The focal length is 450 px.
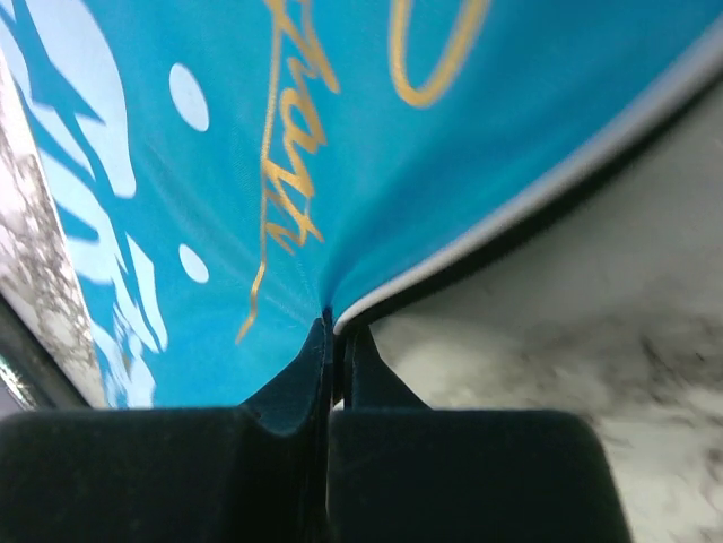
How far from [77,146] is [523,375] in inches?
9.97

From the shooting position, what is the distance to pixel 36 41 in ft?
0.693

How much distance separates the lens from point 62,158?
0.260 metres

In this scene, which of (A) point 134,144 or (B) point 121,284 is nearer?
(A) point 134,144

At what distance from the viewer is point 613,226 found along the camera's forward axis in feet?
0.323

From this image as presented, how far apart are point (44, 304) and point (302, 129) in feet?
1.621

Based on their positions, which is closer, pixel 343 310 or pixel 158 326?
pixel 343 310

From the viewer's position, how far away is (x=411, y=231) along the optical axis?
132 mm

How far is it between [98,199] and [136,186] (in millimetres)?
55

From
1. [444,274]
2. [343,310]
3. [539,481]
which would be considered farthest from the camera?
[343,310]

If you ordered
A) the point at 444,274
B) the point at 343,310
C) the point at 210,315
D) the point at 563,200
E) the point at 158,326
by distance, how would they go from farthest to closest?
the point at 158,326, the point at 210,315, the point at 343,310, the point at 444,274, the point at 563,200

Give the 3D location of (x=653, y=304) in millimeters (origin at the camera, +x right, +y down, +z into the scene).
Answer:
(67, 7, 102)

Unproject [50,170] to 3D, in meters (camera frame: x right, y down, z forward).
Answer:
(-0.202, -0.066, 0.281)

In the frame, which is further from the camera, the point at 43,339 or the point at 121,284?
the point at 43,339

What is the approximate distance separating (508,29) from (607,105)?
0.025m

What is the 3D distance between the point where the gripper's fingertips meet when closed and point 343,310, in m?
0.012

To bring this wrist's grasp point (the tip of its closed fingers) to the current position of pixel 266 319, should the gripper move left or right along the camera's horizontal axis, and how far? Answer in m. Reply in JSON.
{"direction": "left", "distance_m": 0.040}

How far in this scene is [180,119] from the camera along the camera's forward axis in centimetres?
17.4

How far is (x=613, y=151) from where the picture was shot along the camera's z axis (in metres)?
0.091

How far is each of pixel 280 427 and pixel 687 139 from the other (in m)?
0.090

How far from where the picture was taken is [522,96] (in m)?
0.096

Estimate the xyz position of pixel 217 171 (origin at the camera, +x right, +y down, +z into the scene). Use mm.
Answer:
(-59, -41, 176)

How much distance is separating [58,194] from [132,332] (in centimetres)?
11.0

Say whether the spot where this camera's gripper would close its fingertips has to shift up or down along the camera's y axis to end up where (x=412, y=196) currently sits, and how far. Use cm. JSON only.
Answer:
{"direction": "up", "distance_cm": 4.2}

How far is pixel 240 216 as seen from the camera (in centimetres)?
18.2

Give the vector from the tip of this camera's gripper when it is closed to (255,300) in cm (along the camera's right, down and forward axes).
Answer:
(-4.5, -0.7, 5.8)

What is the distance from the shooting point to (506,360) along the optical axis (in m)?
0.136
